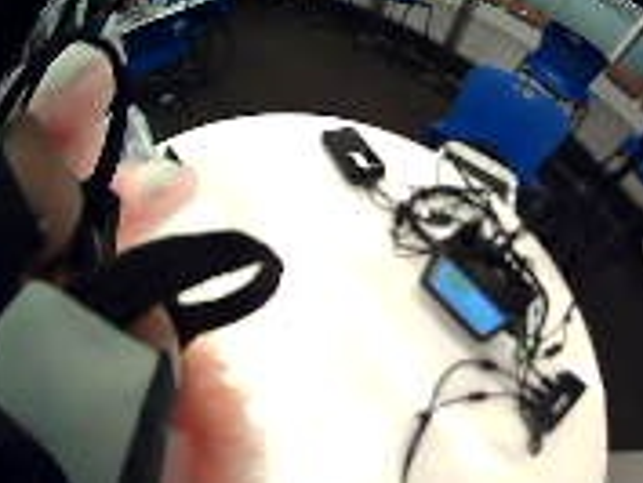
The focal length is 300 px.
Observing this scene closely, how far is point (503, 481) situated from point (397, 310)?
0.27 metres

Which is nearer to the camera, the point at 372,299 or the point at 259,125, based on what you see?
the point at 372,299

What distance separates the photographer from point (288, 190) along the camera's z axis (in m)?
0.51

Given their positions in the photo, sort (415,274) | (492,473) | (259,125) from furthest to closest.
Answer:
(259,125), (415,274), (492,473)

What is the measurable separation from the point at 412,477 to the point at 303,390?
0.540 feet

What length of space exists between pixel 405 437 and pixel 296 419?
126 millimetres

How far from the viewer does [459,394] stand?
311 millimetres

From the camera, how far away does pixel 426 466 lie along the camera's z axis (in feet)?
0.87

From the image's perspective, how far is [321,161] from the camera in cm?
55.2

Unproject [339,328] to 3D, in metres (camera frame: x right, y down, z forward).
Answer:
(0.020, 0.108, 0.364)

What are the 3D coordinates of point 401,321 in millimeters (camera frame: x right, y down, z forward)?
(100, 103, 363)

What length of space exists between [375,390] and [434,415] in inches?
3.16

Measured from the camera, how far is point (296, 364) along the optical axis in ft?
1.11

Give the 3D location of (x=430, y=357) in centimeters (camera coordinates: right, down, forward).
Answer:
(13.1, 14.6, 33.4)

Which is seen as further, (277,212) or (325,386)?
(277,212)

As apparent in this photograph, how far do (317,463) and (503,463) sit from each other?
231mm

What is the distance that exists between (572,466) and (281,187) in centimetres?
63.5

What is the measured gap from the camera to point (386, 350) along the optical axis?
0.34 m

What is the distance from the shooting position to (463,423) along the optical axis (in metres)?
0.29

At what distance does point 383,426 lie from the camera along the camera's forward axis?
0.29 meters

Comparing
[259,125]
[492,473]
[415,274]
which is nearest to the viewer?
[492,473]

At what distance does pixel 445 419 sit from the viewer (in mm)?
295

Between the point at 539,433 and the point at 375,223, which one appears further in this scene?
the point at 375,223
